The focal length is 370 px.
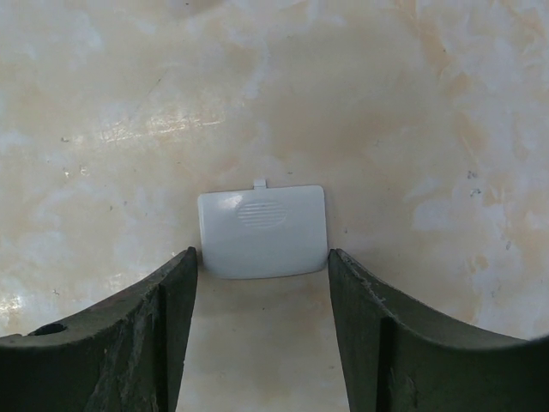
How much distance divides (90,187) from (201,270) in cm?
5.4

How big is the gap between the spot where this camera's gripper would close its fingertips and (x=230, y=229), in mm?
18

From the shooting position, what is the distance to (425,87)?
0.140 meters

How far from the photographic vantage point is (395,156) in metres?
0.145

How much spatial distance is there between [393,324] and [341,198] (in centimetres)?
7.4

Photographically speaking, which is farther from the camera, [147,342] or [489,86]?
[489,86]

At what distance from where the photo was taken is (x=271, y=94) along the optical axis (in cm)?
13.9

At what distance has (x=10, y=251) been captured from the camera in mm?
149

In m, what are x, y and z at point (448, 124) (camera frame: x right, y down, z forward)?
(0.067, -0.032, 0.143)

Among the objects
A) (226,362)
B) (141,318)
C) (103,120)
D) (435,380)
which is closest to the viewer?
(435,380)

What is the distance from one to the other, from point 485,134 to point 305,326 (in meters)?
0.106

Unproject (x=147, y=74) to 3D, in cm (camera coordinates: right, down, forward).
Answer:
(-4.7, -4.9, 13.6)

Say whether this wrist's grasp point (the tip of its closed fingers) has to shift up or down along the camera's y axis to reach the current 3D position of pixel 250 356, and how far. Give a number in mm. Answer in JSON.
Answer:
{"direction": "down", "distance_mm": 44}

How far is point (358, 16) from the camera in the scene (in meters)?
0.134

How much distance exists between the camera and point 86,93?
0.449ft

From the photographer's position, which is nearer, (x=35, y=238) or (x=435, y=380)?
(x=435, y=380)

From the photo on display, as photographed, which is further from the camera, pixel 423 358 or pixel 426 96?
pixel 426 96

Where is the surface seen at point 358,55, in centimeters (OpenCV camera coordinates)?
(3.1, -5.6, 13.7)

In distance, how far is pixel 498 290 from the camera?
0.158 m

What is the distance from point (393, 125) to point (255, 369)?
0.386ft

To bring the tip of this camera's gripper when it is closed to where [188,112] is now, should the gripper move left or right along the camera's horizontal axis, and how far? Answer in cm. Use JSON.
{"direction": "left", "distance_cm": 2.8}

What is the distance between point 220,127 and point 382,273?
89mm

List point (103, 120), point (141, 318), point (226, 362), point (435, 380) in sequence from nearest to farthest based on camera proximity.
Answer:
1. point (435, 380)
2. point (141, 318)
3. point (103, 120)
4. point (226, 362)

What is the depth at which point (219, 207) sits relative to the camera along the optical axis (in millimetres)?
147

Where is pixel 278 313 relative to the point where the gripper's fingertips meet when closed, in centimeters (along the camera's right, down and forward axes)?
(0.7, 2.4, 0.8)

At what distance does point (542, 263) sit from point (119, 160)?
0.586 ft

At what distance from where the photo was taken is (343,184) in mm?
147
